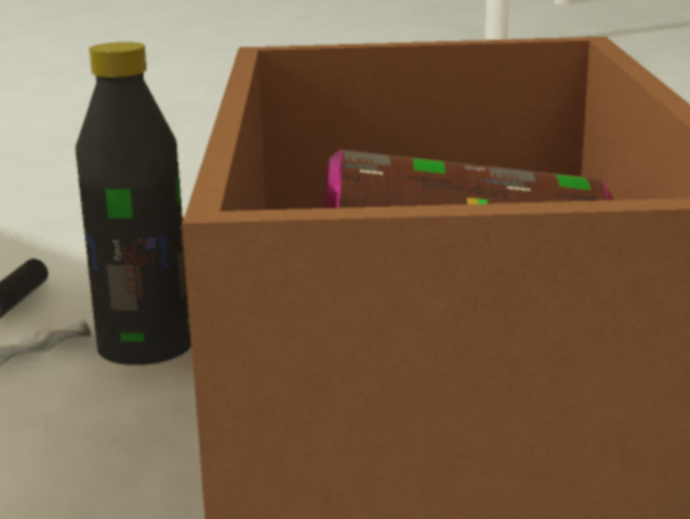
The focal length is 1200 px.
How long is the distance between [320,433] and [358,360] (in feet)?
0.099

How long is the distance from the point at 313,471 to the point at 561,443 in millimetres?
86

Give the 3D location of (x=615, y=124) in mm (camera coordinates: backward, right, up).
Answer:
(-600, 133, 66)

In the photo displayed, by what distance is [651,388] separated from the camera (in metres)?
0.405

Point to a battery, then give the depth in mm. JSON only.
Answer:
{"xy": [12, 289], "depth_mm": 755}

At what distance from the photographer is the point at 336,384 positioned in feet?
1.319

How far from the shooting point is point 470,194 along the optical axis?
1.651ft

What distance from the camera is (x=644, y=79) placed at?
561mm

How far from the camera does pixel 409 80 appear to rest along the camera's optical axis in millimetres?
660

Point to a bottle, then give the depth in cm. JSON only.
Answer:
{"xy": [131, 213], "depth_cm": 65.0}

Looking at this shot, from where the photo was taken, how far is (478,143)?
2.207ft

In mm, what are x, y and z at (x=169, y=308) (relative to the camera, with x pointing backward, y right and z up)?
(-677, -99, -28)

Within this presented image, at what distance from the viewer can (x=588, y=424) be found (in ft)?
1.343

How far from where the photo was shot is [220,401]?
0.403 metres
